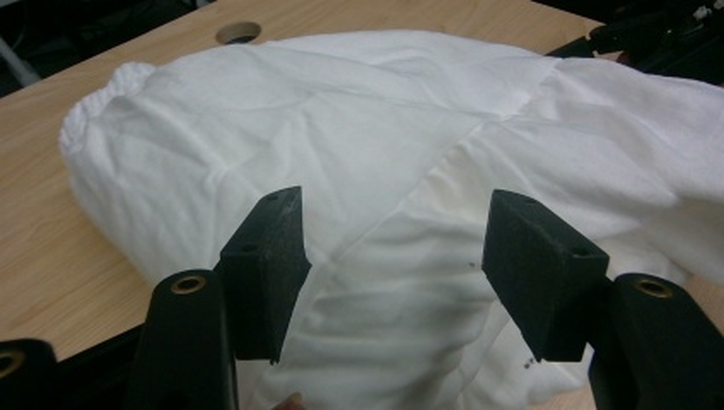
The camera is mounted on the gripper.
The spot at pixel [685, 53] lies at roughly 21.5 centimeters from the camera.
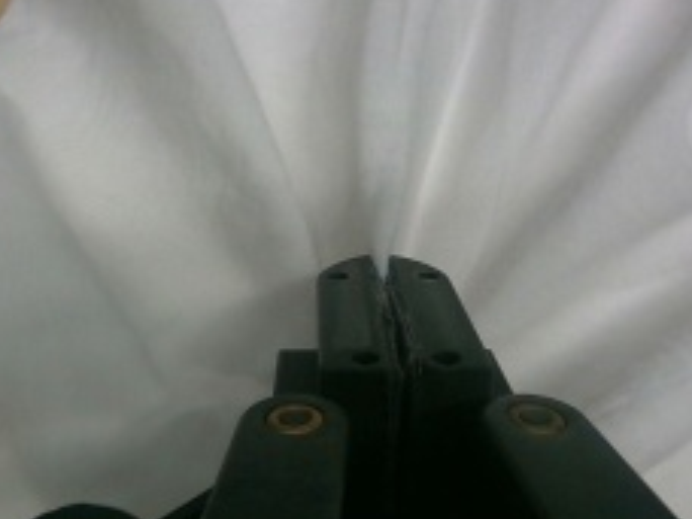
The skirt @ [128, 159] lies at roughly 11.5 centimeters from the camera.
